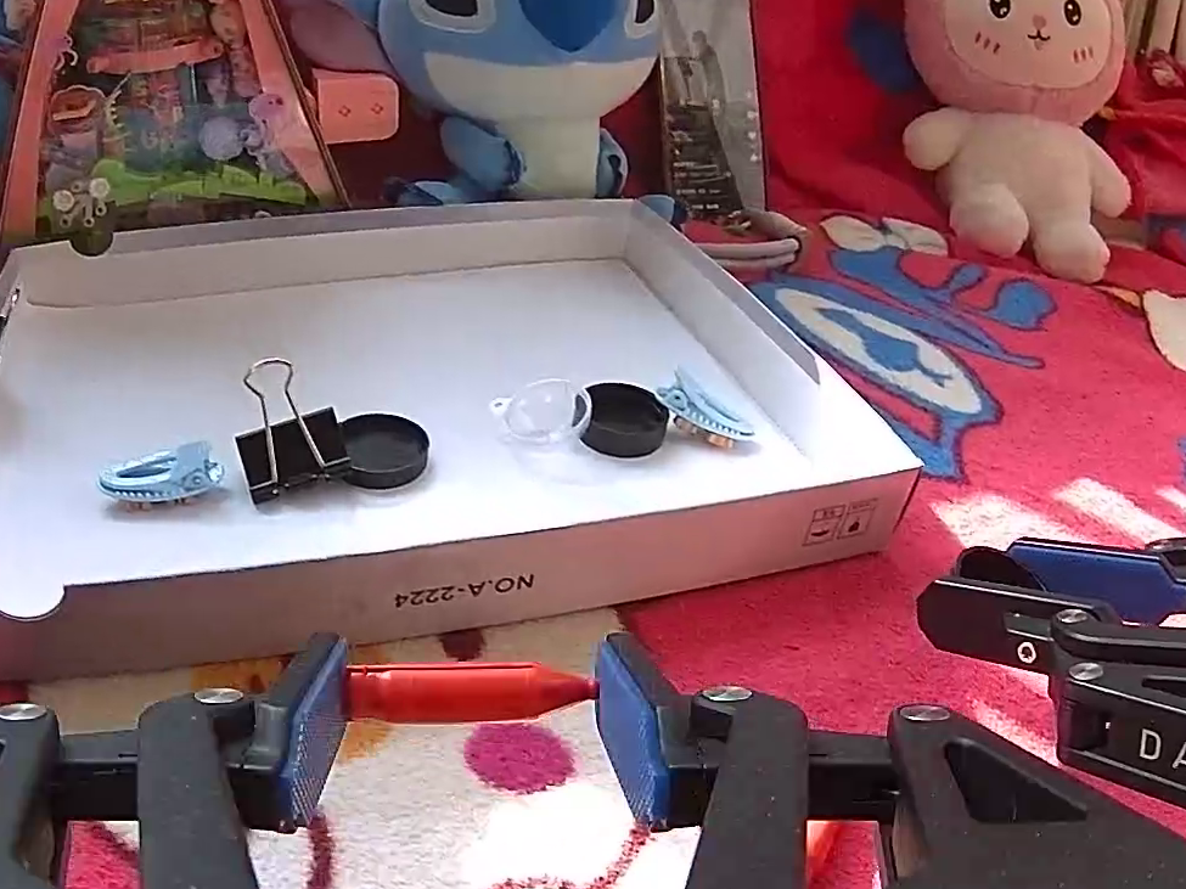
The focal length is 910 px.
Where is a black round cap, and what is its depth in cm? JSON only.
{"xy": [630, 421], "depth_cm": 32.5}
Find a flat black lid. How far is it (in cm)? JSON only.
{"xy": [383, 451], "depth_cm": 30.2}
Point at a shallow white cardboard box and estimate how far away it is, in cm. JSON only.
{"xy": [410, 606], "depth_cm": 23.2}
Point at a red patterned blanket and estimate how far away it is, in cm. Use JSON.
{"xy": [1029, 448], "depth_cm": 34.5}
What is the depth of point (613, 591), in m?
0.254
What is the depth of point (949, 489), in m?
0.317
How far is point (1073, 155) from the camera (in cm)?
50.8
